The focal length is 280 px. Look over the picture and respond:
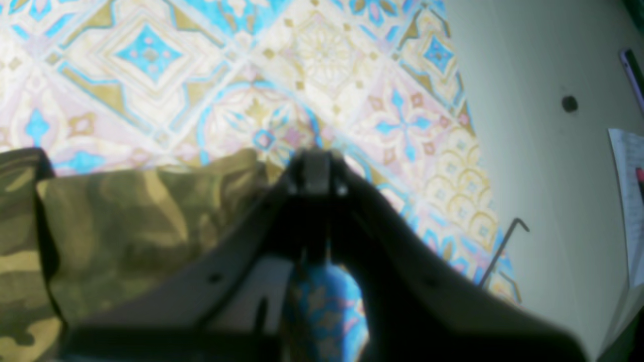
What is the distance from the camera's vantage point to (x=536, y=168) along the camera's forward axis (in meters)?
0.284

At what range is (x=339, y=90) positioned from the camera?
0.704 feet

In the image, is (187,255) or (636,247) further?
(636,247)

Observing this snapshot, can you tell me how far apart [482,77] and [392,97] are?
0.380ft

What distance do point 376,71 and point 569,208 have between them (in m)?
0.261

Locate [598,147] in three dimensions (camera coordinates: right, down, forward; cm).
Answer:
(33.9, -4.2, 33.3)

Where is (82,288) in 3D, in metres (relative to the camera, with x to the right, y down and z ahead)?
(-0.114, 0.051, 0.130)

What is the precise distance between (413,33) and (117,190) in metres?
0.259

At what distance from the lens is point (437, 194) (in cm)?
23.3

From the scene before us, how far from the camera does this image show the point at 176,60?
175mm

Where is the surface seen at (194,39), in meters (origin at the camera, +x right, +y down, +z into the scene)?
(-0.083, -0.093, 0.181)

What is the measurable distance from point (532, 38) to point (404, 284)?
391mm

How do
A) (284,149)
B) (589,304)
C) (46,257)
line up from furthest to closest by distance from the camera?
(589,304), (284,149), (46,257)

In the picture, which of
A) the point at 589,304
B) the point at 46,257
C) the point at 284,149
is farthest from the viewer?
the point at 589,304

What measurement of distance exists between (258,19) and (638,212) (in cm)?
50.4

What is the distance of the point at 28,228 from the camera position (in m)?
0.129

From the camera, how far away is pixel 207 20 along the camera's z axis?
186 millimetres

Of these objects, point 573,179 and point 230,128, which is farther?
point 573,179

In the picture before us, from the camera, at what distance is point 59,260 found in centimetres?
13.1

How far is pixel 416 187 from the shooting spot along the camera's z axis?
0.742ft

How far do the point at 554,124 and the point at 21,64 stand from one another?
452mm

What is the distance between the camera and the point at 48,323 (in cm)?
12.8

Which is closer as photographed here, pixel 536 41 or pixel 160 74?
pixel 160 74
